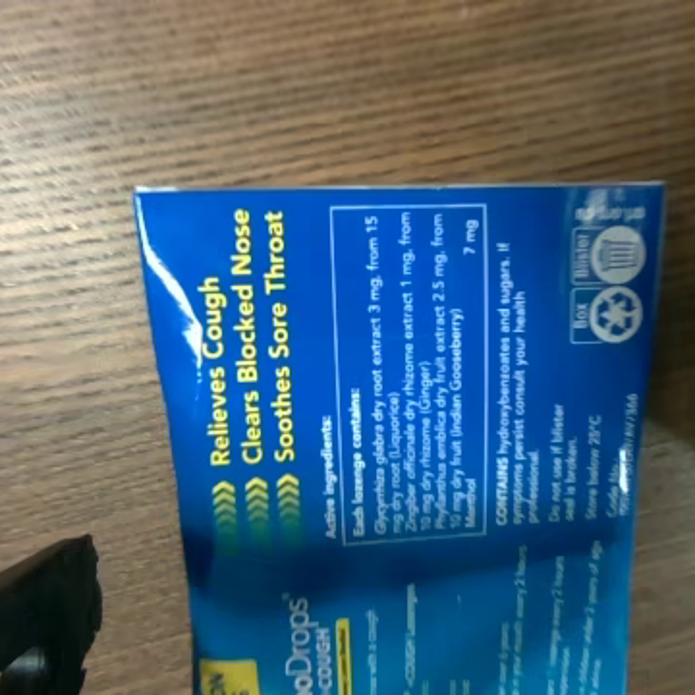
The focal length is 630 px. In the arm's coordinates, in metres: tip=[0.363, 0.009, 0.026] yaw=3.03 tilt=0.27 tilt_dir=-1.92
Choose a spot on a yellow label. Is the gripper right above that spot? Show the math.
Yellow label: at (340, 624)
Spot straight below the gripper: (396, 544)
Gap right in the image ≈ -0.009 m
Gap up in the image ≈ -0.015 m
Image right, in the arm's axes = (cos(yaw), sin(yaw)) = (cos(3.03), sin(3.03)) = (-0.994, 0.111)
Image up, in the arm's axes = (-sin(yaw), cos(yaw)) = (-0.111, -0.994)
Move = gap right · image right + gap up · image up = -0.009 · (-0.994, 0.111) + (-0.015) · (-0.111, -0.994) = (0.011, 0.014) m
New position = tip + move = (0.363, 0.009) + (0.011, 0.014) = (0.374, 0.023) m
Distance to move = √(0.011² + 0.014²) = 0.018 m
Lined up (within 0.02 m)? 0.018 < 0.02, so yes
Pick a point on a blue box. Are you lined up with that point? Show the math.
Blue box: at (406, 327)
Spot straight below the gripper: (396, 544)
Gap right in the image ≈ 0.001 m
Gap up in the image ≈ 0.035 m
Image right, in the arm's axes = (cos(yaw), sin(yaw)) = (cos(3.03), sin(3.03)) = (-0.994, 0.111)
Image up, in the arm's axes = (-sin(yaw), cos(yaw)) = (-0.111, -0.994)
Move = gap right · image right + gap up · image up = 0.001 · (-0.994, 0.111) + 0.035 · (-0.111, -0.994) = (-0.005, -0.035) m
New position = tip + move = (0.363, 0.009) + (-0.005, -0.035) = (0.358, -0.026) m
Distance to move = √((-0.005)² + (-0.035)²) = 0.035 m
Lined up (within 0.02 m)? 0.035 ≥ 0.02, so no
